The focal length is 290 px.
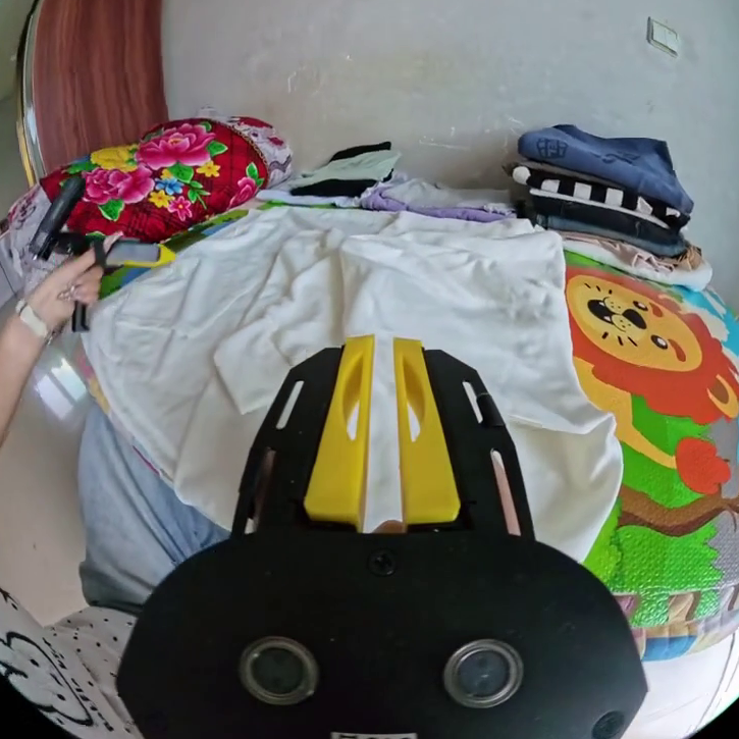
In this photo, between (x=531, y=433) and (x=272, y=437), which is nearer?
(x=272, y=437)

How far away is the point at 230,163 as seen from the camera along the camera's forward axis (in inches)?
33.22

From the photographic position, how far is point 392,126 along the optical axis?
894 mm

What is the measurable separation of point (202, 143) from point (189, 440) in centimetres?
116.7

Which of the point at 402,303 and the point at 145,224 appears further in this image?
the point at 145,224

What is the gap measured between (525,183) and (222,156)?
1.060 metres

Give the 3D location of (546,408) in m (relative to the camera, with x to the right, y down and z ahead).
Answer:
(0.174, 0.041, 0.249)

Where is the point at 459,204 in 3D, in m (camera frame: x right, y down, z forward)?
(0.248, -0.457, 0.689)

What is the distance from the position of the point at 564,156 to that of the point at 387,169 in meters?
0.611

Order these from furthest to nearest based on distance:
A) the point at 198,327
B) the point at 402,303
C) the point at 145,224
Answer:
the point at 145,224, the point at 198,327, the point at 402,303

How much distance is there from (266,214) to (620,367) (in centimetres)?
93.0

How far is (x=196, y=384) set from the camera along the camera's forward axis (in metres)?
0.337

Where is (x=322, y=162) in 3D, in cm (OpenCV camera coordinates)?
(-23.0, -95.2, 110.7)

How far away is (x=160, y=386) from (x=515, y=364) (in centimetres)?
45.8

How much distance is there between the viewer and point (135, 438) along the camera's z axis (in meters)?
0.342

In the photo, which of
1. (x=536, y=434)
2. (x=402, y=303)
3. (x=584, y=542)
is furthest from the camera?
(x=402, y=303)

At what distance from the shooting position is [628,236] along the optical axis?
48.6cm

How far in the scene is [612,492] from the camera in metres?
0.187

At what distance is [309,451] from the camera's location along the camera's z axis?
75 mm

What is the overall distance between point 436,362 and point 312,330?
0.259 m

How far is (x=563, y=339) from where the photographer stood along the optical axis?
1.022ft

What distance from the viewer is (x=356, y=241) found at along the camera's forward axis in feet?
1.423
